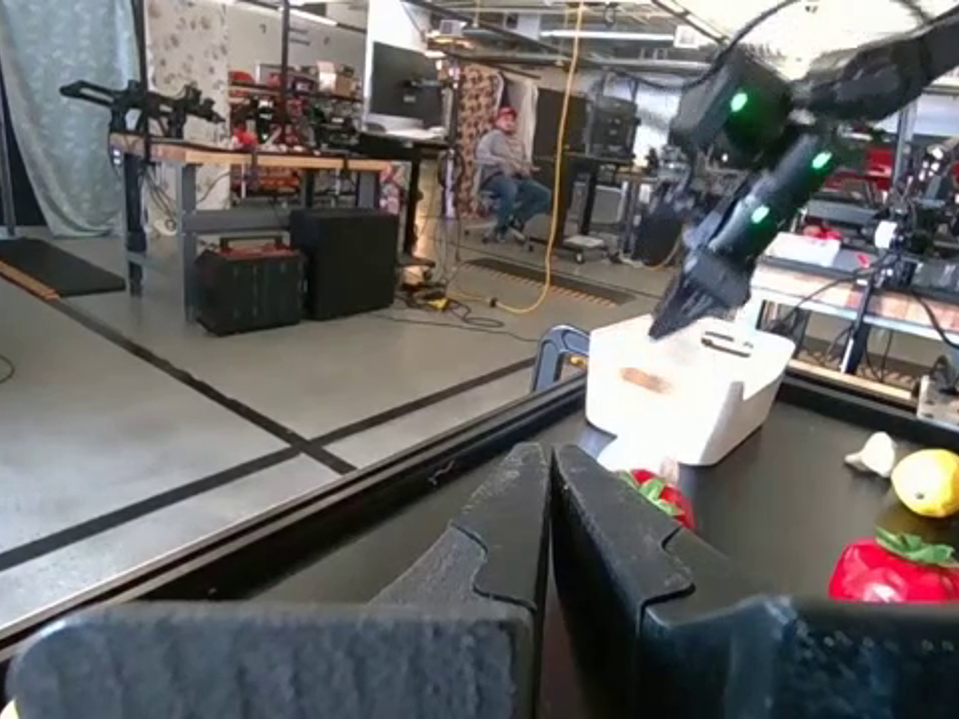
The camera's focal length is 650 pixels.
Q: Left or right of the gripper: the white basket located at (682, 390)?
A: With the gripper as reference, the white basket located at (682, 390) sits to the right.
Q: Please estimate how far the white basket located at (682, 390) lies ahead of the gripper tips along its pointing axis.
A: Along the gripper's pointing direction, the white basket located at (682, 390) lies ahead of the fingertips by 15.5 inches.
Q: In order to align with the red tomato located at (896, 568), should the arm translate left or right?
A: The red tomato located at (896, 568) lies to the gripper's right.
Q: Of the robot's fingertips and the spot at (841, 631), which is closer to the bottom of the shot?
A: The spot at (841, 631) is nearer the bottom of the shot than the robot's fingertips.
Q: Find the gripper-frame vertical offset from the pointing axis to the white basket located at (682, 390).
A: The gripper's vertical error to the white basket located at (682, 390), expressed in its own frame, is 5.7 inches down.
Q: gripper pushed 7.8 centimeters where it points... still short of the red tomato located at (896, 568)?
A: yes
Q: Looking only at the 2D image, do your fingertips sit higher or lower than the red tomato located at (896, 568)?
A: The fingertips are higher in the 2D image.
